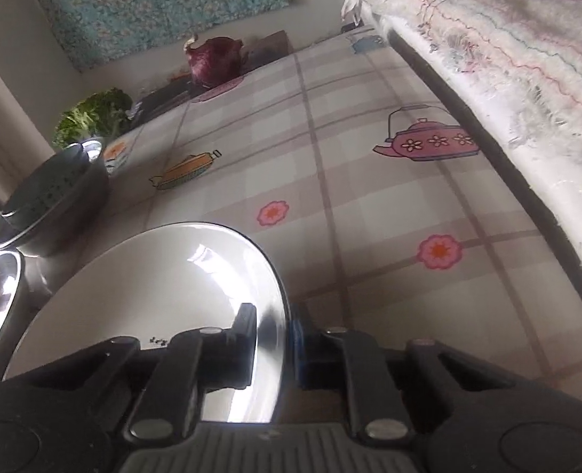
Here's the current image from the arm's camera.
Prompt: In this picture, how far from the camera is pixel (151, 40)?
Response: 180.8 cm.

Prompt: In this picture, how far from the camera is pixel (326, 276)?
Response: 19.5 cm.

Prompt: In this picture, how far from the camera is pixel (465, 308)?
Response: 15.2 cm.

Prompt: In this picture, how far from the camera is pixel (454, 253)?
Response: 17.4 cm.

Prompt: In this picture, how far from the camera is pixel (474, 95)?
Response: 22.6 cm.

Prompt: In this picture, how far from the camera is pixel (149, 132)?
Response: 46.1 cm.

